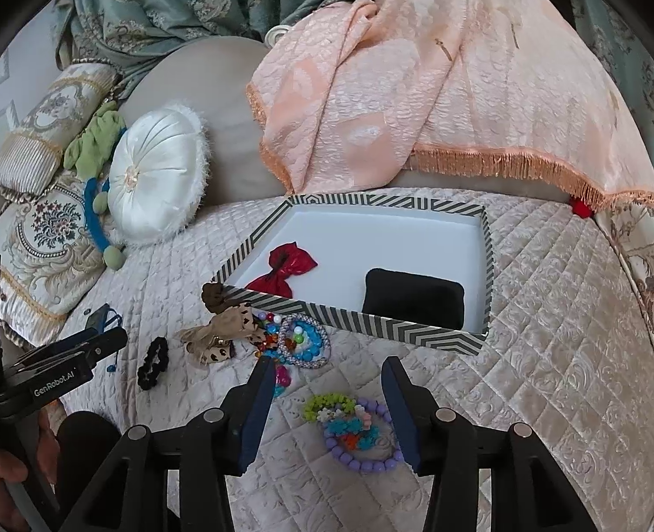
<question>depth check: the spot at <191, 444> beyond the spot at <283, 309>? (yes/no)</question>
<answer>No.</answer>
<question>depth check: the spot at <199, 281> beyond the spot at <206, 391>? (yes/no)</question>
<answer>Yes.</answer>
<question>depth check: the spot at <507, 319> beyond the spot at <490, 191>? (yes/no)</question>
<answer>No.</answer>
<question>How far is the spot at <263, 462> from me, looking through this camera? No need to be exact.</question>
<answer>178mm.</answer>
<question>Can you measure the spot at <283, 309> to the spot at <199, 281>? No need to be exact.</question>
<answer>202mm.</answer>
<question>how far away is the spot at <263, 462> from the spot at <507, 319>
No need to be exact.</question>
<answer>277mm.</answer>
